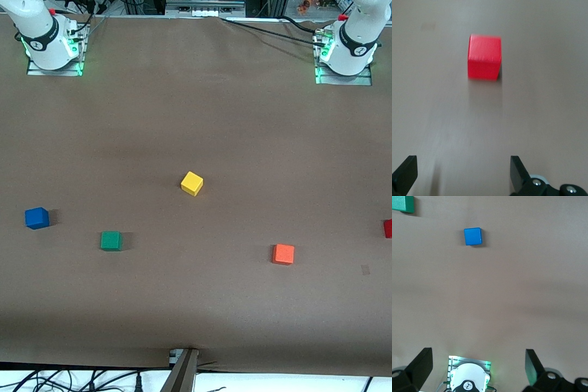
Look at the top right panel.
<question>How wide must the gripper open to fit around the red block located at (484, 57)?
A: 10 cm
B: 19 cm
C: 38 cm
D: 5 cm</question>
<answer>D</answer>
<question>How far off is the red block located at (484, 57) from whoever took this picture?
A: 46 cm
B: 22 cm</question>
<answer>B</answer>
